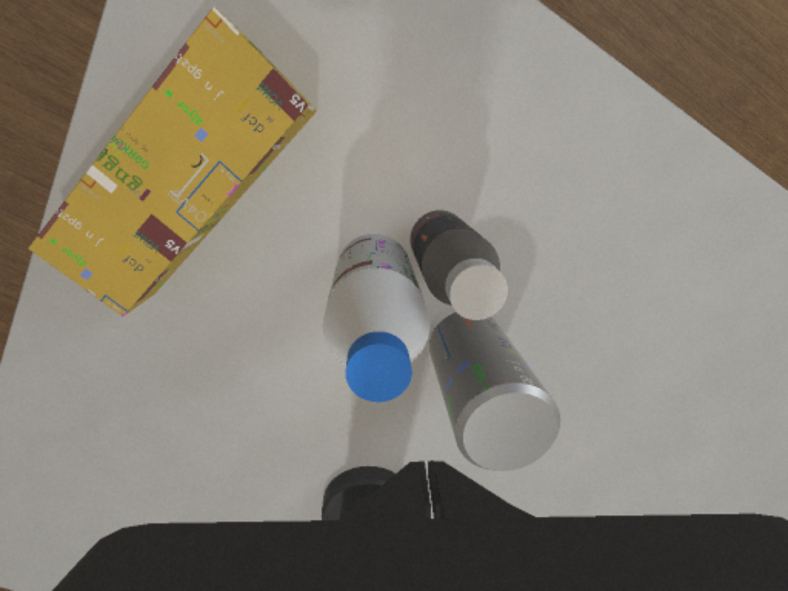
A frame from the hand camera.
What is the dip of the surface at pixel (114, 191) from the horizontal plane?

approximately 0 degrees

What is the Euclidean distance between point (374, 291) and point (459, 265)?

approximately 46 mm

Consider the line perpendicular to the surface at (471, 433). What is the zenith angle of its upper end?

approximately 2 degrees

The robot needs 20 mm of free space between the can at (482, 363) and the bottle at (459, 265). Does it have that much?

yes

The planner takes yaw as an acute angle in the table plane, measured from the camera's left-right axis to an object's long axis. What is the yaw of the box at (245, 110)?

approximately 44 degrees

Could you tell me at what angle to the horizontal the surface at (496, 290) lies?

approximately 0 degrees

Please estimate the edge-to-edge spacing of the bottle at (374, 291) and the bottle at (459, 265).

approximately 5 mm

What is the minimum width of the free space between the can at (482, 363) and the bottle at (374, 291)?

approximately 42 mm

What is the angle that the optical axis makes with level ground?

approximately 69 degrees

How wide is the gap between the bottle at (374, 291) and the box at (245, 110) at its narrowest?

approximately 81 mm

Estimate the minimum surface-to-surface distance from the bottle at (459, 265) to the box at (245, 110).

approximately 107 mm

